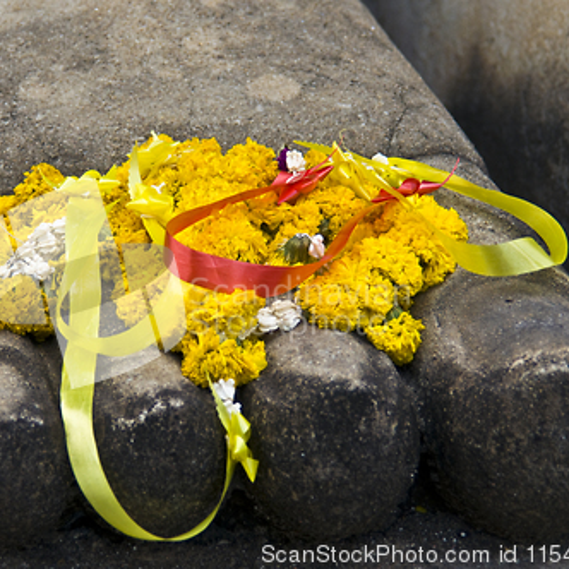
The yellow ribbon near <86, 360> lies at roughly 57.4 cm from the camera.
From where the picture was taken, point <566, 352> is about 53.9 cm away.
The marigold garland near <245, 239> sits 60.7 cm from the camera.
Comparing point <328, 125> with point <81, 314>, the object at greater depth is point <328, 125>.
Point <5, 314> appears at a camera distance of 59.0 cm.
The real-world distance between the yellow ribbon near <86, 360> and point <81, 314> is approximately 3.3 cm.
